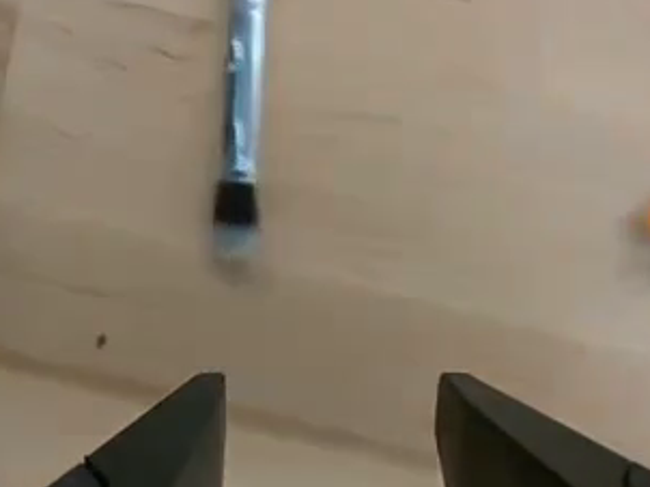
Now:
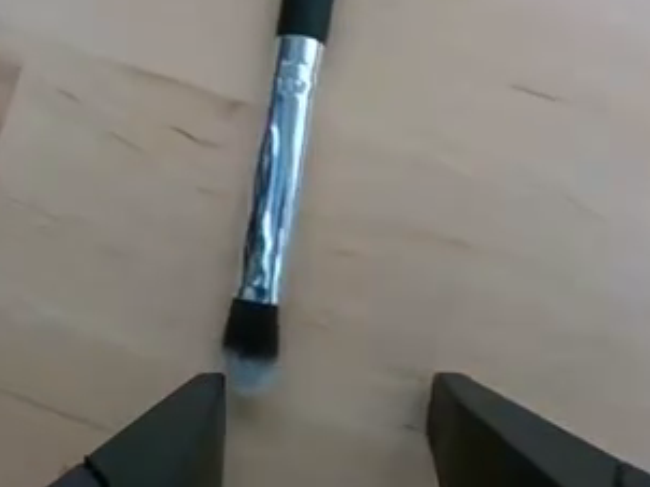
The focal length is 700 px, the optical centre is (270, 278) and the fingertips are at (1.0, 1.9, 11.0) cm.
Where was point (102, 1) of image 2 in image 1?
out of view
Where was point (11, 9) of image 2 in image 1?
out of view
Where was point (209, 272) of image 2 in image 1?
[195, 163]
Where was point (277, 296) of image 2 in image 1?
[253, 176]
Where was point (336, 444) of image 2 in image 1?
[311, 290]
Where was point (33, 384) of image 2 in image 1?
[62, 270]
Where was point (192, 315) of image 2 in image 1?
[184, 198]
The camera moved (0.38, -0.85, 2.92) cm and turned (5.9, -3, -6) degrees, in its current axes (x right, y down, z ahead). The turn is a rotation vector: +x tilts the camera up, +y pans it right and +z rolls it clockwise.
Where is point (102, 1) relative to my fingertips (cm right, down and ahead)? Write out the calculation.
Match in image 1: out of view, so can't triangulate
Depth ≈ 11.2 cm
Right of the camera = (x - centre x) * depth / focal length = (102 - 270) * 11.2 / 700 = -2.7 cm
Down from the camera = (y - centre y) * depth / focal length = (1 - 278) * 11.2 / 700 = -4.4 cm
Offset = (right, down, depth) - fingertips = (-2.7, -4.4, 11.2) - (1.0, 1.9, 11.0) = (-3.7, -6.3, 0.2) cm
Between the fingers? no
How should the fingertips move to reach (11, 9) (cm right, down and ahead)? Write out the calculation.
Match in image 1: out of view, so can't triangulate
Depth ≈ 11.4 cm
Right of the camera = (x - centre x) * depth / focal length = (11 - 270) * 11.4 / 700 = -4.2 cm
Down from the camera = (y - centre y) * depth / focal length = (9 - 278) * 11.4 / 700 = -4.4 cm
Offset = (right, down, depth) - fingertips = (-4.2, -4.4, 11.4) - (1.0, 1.9, 11.0) = (-5.2, -6.3, 0.4) cm
Between the fingers? no
